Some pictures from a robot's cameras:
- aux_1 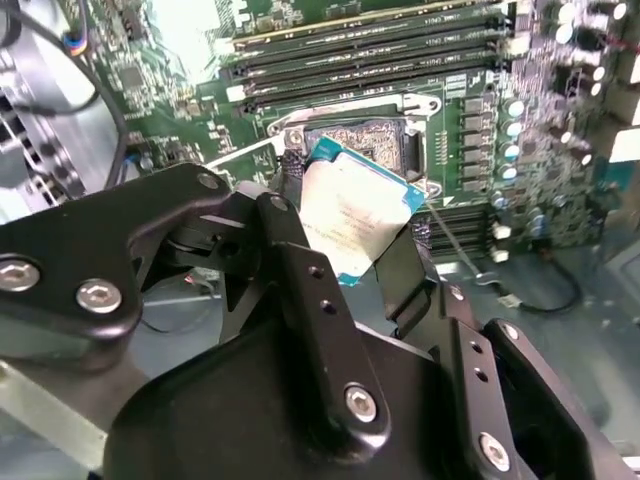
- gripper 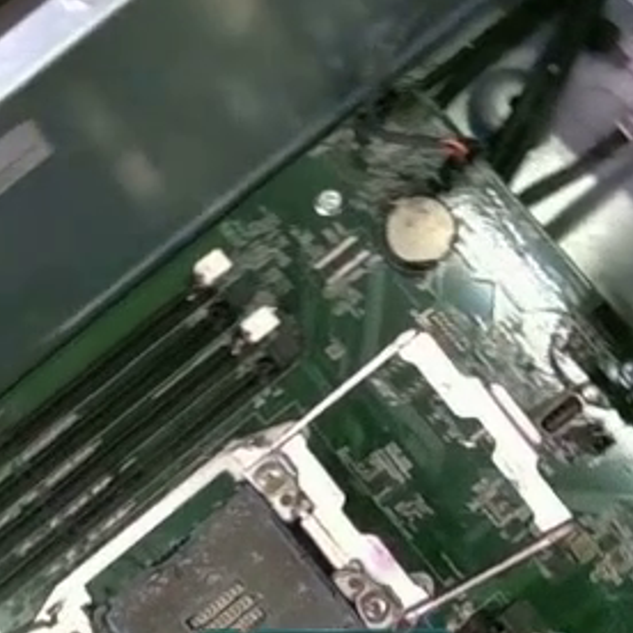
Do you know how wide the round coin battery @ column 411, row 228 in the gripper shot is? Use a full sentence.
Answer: The true width of the round coin battery @ column 411, row 228 in the gripper shot is 2.0 centimetres.
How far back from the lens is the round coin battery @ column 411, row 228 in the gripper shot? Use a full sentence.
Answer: From where the picture was taken, the round coin battery @ column 411, row 228 in the gripper shot is about 26.1 centimetres away.
